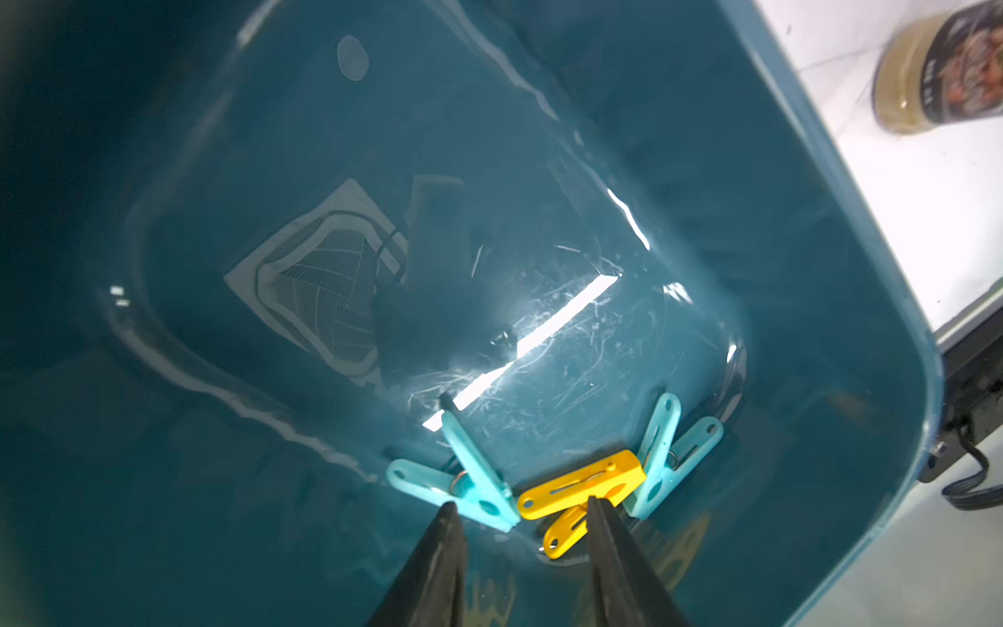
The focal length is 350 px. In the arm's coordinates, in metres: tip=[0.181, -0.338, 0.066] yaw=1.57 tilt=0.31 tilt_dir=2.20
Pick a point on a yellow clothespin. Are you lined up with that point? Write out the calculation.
Yellow clothespin: at (581, 483)
Where the gripper would land: (486, 412)
Offset right in the picture: about 0.042 m
Offset up in the picture: about -0.039 m
Picture right, in the arm's axes = (cos(yaw), sin(yaw)) = (cos(1.57), sin(1.57)) = (0.001, 1.000)
Picture up, in the arm's axes = (-sin(yaw), cos(yaw)) = (-1.000, 0.001)
Move = offset right * picture right + offset up * picture up = 0.042 * (0.001, 1.000) + (-0.039) * (-1.000, 0.001) = (0.039, 0.042) m
New position = tip + move = (0.181, -0.338) + (0.039, 0.042) = (0.220, -0.296) m
Length of the move = sqrt(0.039^2 + 0.042^2) = 0.057 m
Lined up (within 0.02 m)? 0.057 >= 0.02, so no
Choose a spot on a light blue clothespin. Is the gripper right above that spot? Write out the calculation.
Light blue clothespin: at (478, 481)
Where the gripper would land: (486, 412)
Offset right in the picture: about -0.005 m
Offset up in the picture: about -0.026 m
Picture right, in the arm's axes = (cos(yaw), sin(yaw)) = (cos(1.57), sin(1.57)) = (0.001, 1.000)
Picture up, in the arm's axes = (-sin(yaw), cos(yaw)) = (-1.000, 0.001)
Move = offset right * picture right + offset up * picture up = -0.005 * (0.001, 1.000) + (-0.026) * (-1.000, 0.001) = (0.026, -0.005) m
New position = tip + move = (0.181, -0.338) + (0.026, -0.005) = (0.207, -0.343) m
Length of the move = sqrt(0.026^2 + (-0.005)^2) = 0.026 m
Lined up (within 0.02 m)? 0.026 >= 0.02, so no
